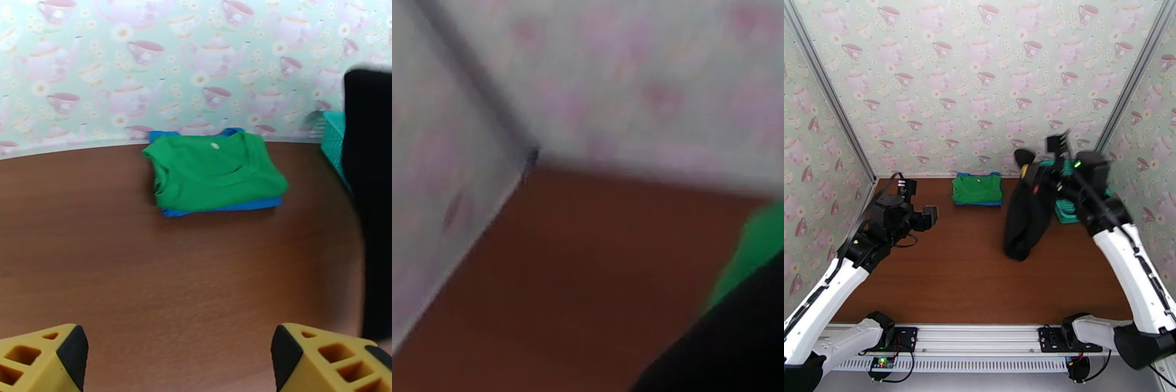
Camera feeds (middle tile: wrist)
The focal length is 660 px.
camera range to pixel 557,88 (millimetres) = 864
range pixel 395,251 to pixel 564,200 (millimetres) = 258
camera-nearest of pixel 395,251 and pixel 682,314 = pixel 682,314
pixel 636,109 range from camera (millimetres) = 797
